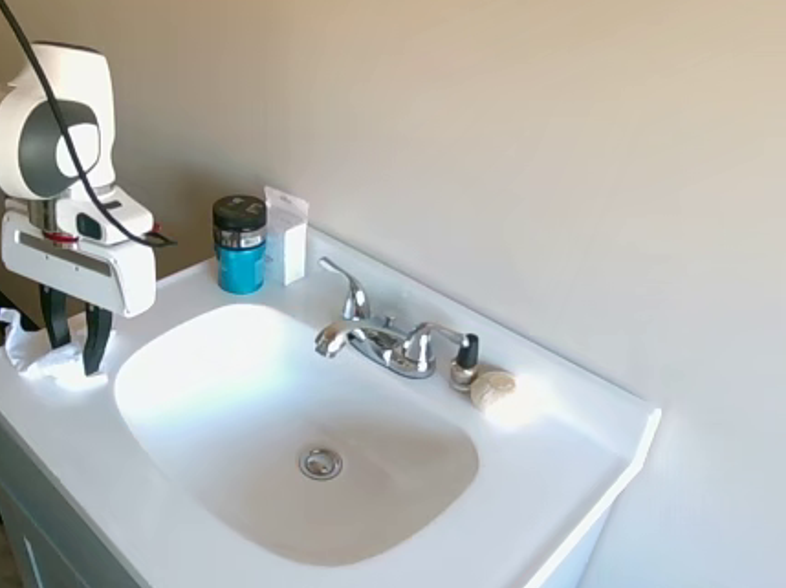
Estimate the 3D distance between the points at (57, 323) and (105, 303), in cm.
10.6
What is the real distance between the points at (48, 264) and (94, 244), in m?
0.09
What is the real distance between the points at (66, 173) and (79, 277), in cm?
15.3
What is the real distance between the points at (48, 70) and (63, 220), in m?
0.14
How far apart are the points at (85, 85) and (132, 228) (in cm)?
13.8
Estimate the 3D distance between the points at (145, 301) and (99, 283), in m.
0.05
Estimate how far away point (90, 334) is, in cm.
78.5
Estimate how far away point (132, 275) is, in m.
0.72
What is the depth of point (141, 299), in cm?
73.5
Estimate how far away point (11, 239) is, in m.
0.80
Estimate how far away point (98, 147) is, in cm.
67.2
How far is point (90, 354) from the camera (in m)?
0.80
